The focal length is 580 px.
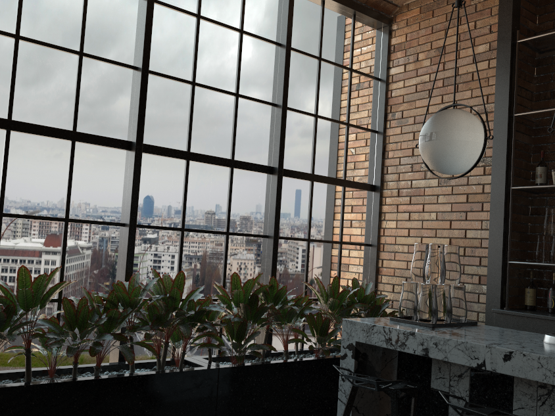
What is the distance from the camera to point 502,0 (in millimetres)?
4653

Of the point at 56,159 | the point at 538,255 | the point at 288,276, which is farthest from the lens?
the point at 288,276

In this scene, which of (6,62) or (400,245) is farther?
(400,245)

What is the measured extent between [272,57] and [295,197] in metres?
1.16

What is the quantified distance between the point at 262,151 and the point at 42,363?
7.31 ft

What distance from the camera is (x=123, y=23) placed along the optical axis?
3961mm

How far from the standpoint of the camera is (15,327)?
301 cm

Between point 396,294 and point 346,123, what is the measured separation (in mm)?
1599

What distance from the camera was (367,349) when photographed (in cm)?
299

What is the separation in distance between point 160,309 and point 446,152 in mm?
1965

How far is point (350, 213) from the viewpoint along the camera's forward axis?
5302 mm

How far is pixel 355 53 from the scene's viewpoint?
5.37m

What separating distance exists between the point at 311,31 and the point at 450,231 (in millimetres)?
2073

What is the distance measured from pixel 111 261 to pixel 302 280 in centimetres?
171

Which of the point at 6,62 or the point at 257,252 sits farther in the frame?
the point at 257,252

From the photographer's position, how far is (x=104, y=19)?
3.87 meters

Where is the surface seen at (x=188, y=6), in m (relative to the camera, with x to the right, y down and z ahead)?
(-0.65, -1.47, 4.28)

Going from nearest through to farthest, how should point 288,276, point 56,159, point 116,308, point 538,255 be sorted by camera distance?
point 116,308 → point 56,159 → point 538,255 → point 288,276

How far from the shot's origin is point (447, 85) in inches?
197

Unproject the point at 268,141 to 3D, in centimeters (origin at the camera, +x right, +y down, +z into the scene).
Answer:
(-7, -54, 472)

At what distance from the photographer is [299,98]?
4.93 metres

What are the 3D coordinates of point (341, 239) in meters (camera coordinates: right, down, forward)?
(0.57, 0.28, 5.20)

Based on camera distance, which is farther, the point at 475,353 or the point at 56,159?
the point at 56,159
